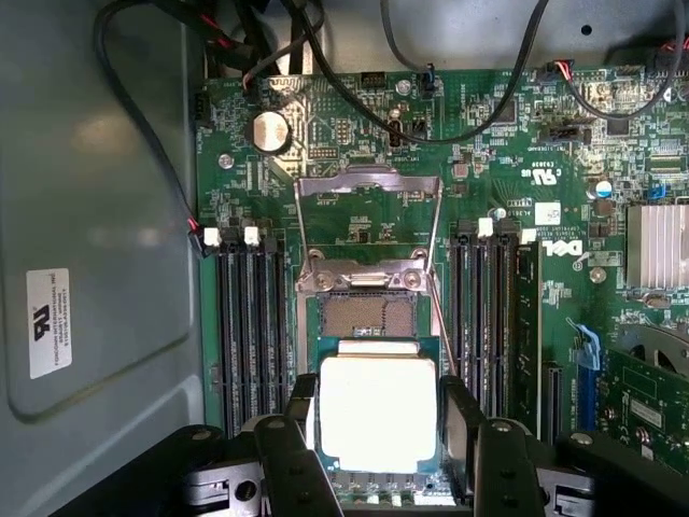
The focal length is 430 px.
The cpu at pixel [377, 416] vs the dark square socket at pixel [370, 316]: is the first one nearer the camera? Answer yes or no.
Yes.
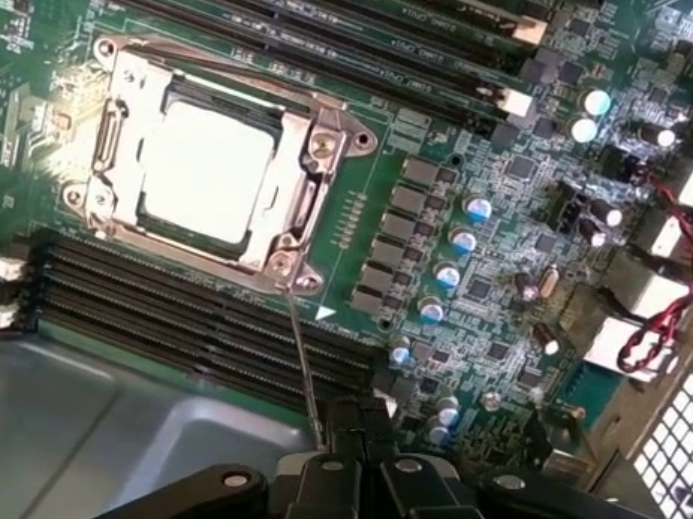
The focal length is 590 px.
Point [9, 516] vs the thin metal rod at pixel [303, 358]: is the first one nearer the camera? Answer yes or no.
Yes.
